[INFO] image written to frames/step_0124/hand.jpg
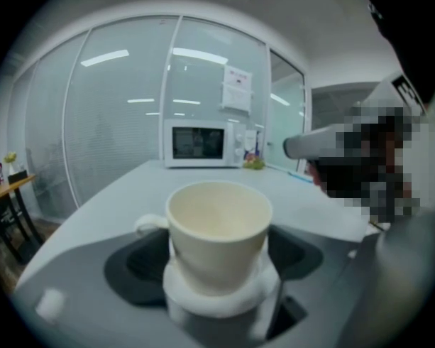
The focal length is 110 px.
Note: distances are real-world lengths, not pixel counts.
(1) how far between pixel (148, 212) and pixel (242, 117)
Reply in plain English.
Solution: Just about 107.2 cm.
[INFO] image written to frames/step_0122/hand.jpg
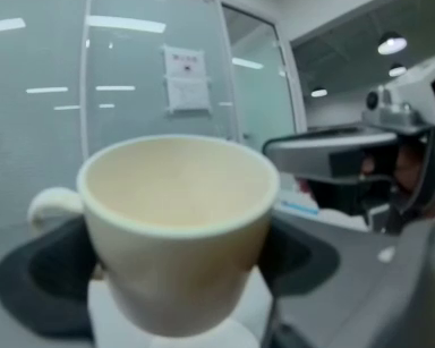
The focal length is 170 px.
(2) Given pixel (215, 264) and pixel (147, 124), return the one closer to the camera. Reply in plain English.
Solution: Pixel (215, 264), it seems.
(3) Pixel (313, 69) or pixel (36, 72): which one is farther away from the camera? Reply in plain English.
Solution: Pixel (313, 69) is the farther one.
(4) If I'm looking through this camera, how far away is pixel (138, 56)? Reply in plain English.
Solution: Maybe 78.0 cm.
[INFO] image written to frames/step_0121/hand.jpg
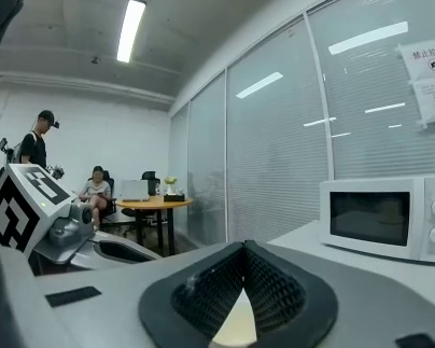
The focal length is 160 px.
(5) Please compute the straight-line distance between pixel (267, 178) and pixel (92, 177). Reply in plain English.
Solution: About 288.5 cm.
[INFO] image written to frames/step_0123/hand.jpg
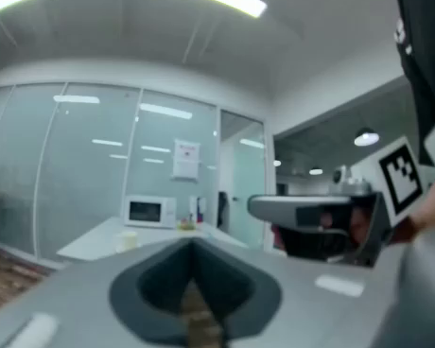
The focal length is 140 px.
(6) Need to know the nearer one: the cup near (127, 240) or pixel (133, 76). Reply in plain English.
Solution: Going with the cup near (127, 240).
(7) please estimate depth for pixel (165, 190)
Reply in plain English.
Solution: I'd estimate 148.8 cm.
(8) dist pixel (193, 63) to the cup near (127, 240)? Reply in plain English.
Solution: 240.3 cm
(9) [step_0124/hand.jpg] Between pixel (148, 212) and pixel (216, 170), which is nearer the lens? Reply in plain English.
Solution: Pixel (148, 212) is nearer.
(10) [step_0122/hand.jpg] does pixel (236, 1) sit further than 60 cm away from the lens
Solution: Yes
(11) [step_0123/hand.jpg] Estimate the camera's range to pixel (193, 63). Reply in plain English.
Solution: Pixel (193, 63) sits about 183.8 cm away.
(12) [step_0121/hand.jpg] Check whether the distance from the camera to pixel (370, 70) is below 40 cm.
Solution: No
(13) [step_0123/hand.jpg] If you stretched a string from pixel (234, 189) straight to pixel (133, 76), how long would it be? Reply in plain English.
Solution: It's about 228.6 cm.
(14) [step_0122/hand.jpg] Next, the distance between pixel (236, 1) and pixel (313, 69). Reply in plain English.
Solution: Around 453.2 cm.
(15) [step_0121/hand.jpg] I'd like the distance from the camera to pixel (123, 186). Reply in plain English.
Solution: Pixel (123, 186) sits about 177.7 cm away.
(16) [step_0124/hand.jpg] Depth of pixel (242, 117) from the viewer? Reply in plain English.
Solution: Roughly 96.6 cm from the viewpoint.
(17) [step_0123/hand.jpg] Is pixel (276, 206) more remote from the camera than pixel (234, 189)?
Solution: No
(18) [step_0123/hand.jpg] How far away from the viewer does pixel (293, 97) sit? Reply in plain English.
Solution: About 199.9 cm.
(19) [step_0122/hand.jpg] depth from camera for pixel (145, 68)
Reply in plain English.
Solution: Maybe 82.0 cm.
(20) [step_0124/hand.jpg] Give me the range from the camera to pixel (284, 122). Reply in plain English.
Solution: I'd say 150.9 cm.
